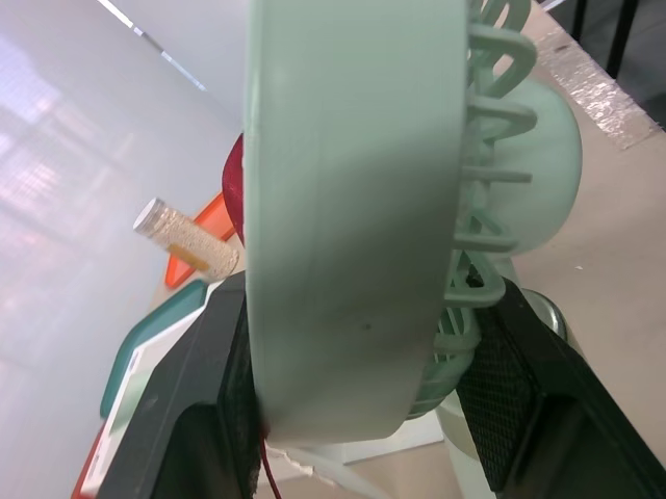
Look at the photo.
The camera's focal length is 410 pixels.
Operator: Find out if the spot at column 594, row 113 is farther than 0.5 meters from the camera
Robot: nope
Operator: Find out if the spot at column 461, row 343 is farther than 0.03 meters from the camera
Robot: yep
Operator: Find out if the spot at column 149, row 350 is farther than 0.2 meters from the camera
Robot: yep
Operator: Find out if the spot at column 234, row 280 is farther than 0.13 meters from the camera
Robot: nope
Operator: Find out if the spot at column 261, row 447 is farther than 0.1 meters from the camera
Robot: nope
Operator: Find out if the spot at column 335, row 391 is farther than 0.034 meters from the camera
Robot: yep
